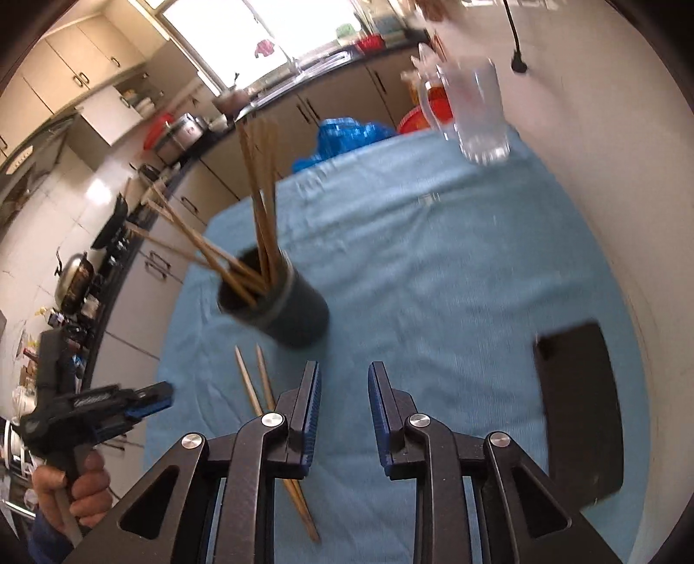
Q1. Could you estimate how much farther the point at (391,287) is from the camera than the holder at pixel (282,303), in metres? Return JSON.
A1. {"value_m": 0.053}

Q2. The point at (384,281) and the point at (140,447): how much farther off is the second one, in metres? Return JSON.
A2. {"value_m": 0.409}

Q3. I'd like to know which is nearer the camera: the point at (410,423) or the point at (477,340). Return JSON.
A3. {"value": "point at (410,423)"}

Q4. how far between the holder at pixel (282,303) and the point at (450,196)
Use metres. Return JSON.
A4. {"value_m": 0.250}

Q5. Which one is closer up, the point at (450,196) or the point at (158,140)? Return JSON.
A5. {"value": "point at (450,196)"}

